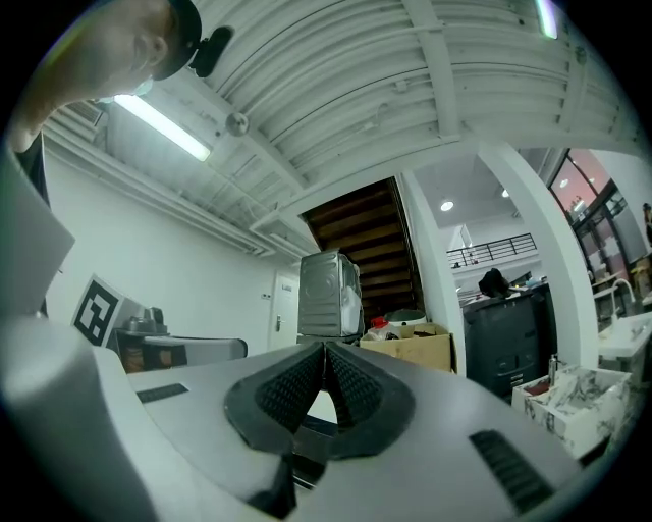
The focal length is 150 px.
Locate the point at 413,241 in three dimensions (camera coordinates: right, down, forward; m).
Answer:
(1.259, -0.333, 2.086)

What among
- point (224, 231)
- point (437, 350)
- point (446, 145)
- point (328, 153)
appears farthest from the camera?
point (224, 231)

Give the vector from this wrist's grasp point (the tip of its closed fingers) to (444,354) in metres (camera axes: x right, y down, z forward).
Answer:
(0.619, 0.421, 0.514)

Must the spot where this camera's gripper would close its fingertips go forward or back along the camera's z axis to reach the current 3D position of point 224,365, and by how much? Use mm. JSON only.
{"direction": "back", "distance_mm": 44}

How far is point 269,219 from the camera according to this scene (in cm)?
195.0

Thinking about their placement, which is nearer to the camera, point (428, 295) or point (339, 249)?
point (339, 249)

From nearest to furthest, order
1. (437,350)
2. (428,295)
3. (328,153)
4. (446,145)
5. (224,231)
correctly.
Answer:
(437,350)
(446,145)
(328,153)
(428,295)
(224,231)

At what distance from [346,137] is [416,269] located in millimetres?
2142

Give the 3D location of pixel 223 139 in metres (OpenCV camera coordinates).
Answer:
(-1.061, -1.273, 1.135)

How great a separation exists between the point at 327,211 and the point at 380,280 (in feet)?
4.69

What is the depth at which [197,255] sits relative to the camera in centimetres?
184.9

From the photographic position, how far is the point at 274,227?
7.985 feet

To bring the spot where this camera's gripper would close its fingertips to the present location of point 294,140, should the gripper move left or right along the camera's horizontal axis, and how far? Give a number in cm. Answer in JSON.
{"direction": "left", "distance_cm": 32.2}

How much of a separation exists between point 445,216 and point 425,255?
423.5 cm

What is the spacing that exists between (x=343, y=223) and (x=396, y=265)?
1027 mm

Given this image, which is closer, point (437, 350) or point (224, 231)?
point (437, 350)

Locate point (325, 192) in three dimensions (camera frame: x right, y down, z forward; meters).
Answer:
(-0.024, -0.810, 1.647)

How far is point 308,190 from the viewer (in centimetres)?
162.2

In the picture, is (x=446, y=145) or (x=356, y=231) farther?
(x=356, y=231)

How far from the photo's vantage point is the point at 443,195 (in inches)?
135.08

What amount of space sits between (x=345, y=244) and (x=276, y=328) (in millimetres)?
2140

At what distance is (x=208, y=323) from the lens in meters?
1.82

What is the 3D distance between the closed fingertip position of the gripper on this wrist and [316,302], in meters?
1.36

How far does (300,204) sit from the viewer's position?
181.0 centimetres

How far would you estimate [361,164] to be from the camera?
1.33 m

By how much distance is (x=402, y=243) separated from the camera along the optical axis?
2042 mm

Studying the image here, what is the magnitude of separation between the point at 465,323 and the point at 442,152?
1549 millimetres
